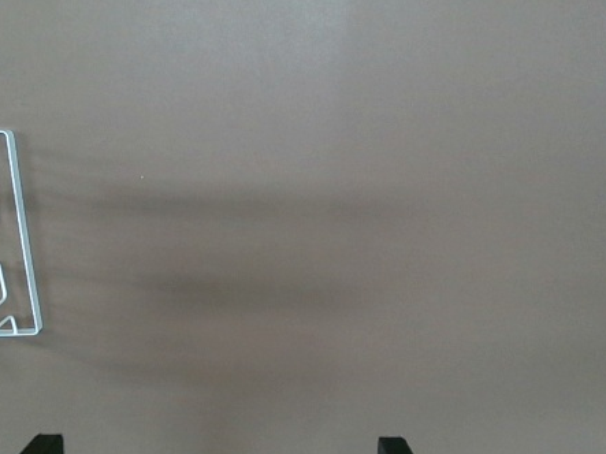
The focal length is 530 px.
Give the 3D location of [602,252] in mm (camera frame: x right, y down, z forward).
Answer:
(331, 29, 615)

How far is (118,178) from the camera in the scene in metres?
0.546

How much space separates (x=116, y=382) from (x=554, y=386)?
527 mm

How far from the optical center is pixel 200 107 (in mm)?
535

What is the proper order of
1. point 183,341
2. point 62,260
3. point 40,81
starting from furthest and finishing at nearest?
point 183,341 → point 62,260 → point 40,81

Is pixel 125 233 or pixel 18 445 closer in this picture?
pixel 125 233

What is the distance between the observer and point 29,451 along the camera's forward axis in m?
0.130

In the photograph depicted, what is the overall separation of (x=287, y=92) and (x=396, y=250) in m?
0.208

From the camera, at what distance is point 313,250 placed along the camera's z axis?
0.586m

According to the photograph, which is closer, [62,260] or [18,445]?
[62,260]

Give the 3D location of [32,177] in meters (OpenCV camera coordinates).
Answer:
(-0.286, -0.053, 0.537)

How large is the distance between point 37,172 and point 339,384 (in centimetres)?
41.8

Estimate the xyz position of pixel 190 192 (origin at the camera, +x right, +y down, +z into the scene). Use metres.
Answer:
(-0.119, -0.037, 0.557)

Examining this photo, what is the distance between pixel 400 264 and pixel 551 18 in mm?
285

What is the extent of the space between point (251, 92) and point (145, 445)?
443 mm

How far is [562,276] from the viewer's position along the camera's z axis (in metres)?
0.619

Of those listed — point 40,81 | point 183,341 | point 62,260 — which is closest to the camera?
point 40,81

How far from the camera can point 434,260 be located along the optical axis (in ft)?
1.972

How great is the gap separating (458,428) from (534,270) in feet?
0.714

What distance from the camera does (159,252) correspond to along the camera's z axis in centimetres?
57.2

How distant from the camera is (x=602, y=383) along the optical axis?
663mm

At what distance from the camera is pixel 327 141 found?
555 mm

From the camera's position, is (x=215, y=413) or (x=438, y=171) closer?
(x=438, y=171)
